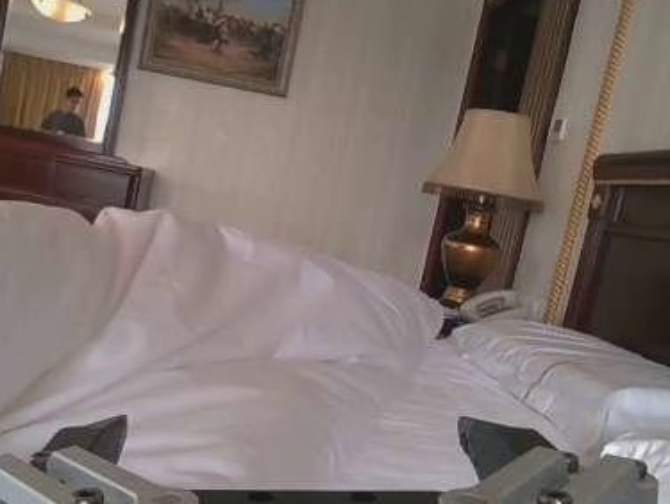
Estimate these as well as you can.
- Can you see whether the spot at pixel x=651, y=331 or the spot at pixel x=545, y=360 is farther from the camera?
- The spot at pixel x=651, y=331 is further.
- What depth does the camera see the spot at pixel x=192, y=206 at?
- The camera is 12.2 feet from the spot at pixel x=192, y=206.
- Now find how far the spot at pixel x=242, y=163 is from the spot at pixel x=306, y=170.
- The distance is about 1.1 feet.
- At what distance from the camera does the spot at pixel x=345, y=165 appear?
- Around 12.5 feet.
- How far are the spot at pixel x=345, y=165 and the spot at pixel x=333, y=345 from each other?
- Somewhere around 9.8 feet.
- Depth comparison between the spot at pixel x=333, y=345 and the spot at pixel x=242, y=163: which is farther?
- Looks like the spot at pixel x=242, y=163.
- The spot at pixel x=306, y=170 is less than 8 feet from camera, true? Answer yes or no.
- no
